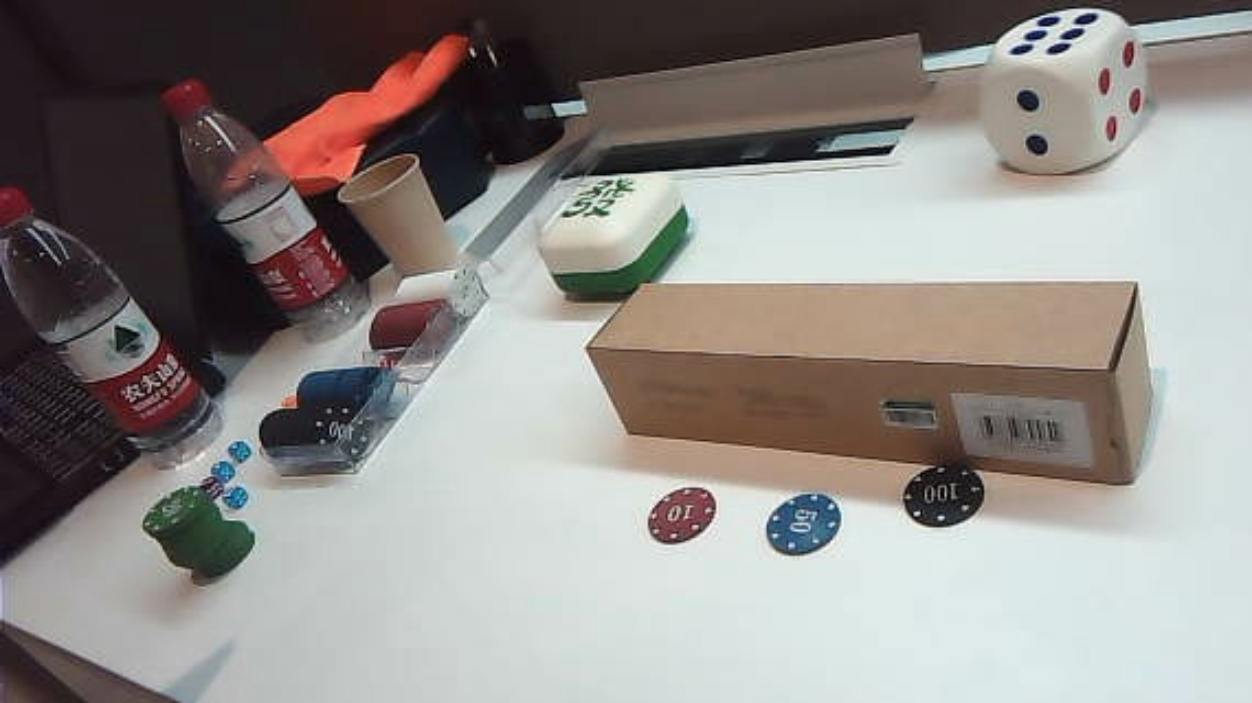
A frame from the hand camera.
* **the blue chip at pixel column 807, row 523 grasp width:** 3.7 centimeters
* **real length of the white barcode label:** 5.9 centimeters
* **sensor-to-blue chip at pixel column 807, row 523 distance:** 49.7 centimeters
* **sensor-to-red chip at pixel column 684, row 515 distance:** 53.6 centimeters
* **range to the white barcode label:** 46.0 centimeters
